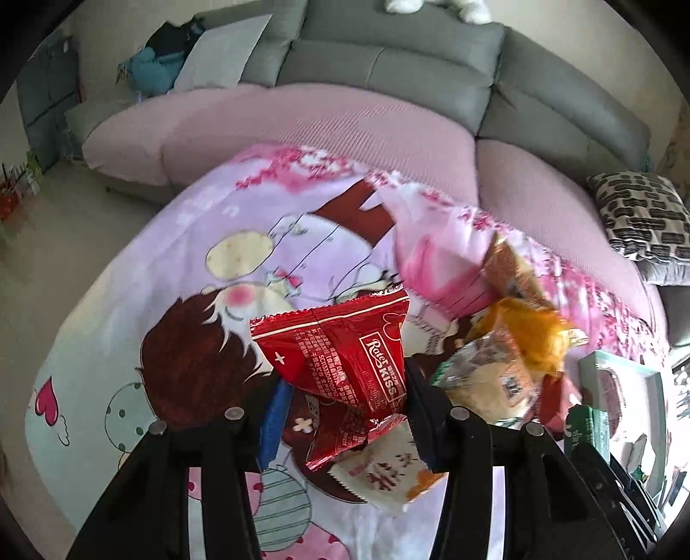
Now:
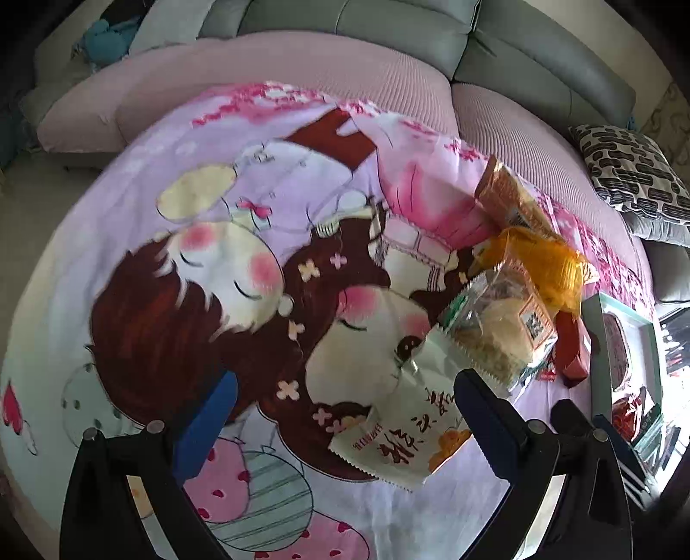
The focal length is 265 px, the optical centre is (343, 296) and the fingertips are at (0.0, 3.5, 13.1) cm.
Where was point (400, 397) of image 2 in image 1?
[389, 438]
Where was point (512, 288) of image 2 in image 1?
[496, 355]
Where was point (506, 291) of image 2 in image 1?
[491, 357]
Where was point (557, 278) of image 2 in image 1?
[541, 345]
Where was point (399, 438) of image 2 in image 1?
[385, 469]
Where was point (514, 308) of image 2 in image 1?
[496, 372]
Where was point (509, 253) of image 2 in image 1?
[498, 324]
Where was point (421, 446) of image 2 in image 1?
[402, 478]
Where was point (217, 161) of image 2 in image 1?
[257, 229]
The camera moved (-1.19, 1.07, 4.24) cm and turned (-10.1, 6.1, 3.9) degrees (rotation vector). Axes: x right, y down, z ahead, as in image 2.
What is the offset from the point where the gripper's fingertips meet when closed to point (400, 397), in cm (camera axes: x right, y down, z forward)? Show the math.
Match in image 1: (389, 438)
Lens distortion: too large to triangulate
Depth ≈ 12.9 cm
Right of the camera ≈ 3.0 cm
Down from the camera ≈ 5.3 cm
Offset = (right, down, depth) − fingertips = (3.0, 5.3, 12.9) − (0.0, 3.5, 13.1) = (3.0, 1.8, -0.2) cm
Between the fingers? maybe
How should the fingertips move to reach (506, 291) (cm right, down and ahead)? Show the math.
Match in image 1: (491, 357)
Lens distortion: noticeable, but triangulation still works here
With the camera's turn undone = (491, 357) rotated by (10.1, -6.1, -3.9) degrees = (455, 299)
Parallax in x = 455 − 506 = -51 px
Pixels from centre = 455 − 343 = 112 px
Depth = (focal length × move right − pixels from centre × move ahead) ÷ parallax = (265 × (-1.19) − 112 × 4.24) ÷ (-51) = (-315.35 − 474.88) ÷ (-51) = -790.23 ÷ (-51) = 15.5 cm
Right of the camera ≈ 11.0 cm
Down from the camera ≈ -0.3 cm
Offset = (right, down, depth) − fingertips = (11.0, -0.3, 15.5) − (0.0, 3.5, 13.1) = (11.0, -3.8, 2.4) cm
Between the fingers? no
